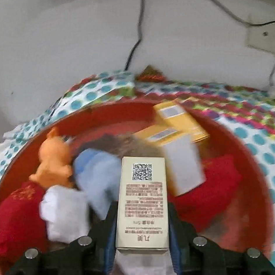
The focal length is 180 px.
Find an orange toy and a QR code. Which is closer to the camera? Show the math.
Orange toy: at (54, 161), depth ≈ 19.0 cm
QR code: at (142, 172), depth ≈ 11.2 cm
Comparison: 11.2 < 19.0
Answer: QR code
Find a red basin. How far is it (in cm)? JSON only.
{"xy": [258, 190], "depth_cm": 16.4}
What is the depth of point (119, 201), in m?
0.10
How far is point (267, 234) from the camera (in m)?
0.12
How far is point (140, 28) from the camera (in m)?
0.33
